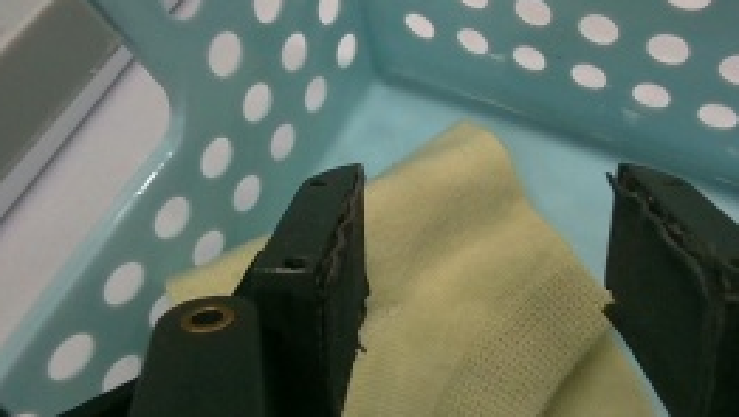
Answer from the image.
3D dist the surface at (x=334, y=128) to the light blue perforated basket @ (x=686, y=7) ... 9.1 centimeters
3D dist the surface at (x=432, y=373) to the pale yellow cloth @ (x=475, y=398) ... 1.0 centimeters
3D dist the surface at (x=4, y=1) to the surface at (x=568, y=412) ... 12.0 centimeters
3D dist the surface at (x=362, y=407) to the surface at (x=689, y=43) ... 9.8 centimeters
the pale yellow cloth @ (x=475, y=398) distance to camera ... 11.5 centimeters
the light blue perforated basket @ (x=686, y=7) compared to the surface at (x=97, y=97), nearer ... the light blue perforated basket @ (x=686, y=7)
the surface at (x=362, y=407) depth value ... 12.6 centimeters
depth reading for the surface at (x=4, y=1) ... 9.4 centimeters
